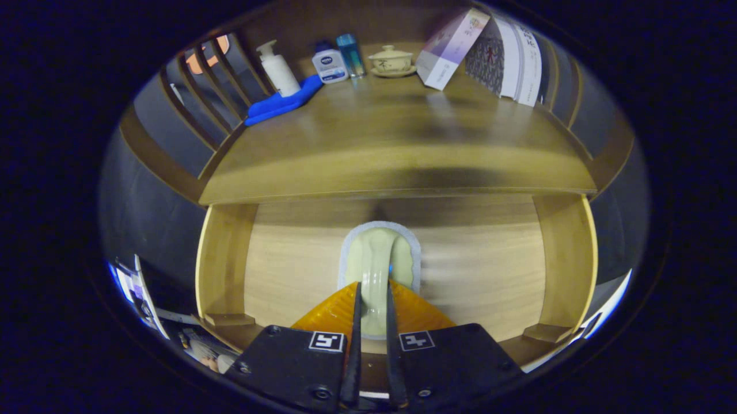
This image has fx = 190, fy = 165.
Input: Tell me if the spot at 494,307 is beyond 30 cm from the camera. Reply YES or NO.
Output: NO
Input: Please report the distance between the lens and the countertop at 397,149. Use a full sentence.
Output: The countertop at 397,149 is at a depth of 16.3 cm.
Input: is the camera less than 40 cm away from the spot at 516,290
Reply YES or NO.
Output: YES
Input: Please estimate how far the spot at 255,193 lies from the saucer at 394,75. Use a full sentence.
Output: The segment joining the spot at 255,193 and the saucer at 394,75 has a length of 31.6 cm.
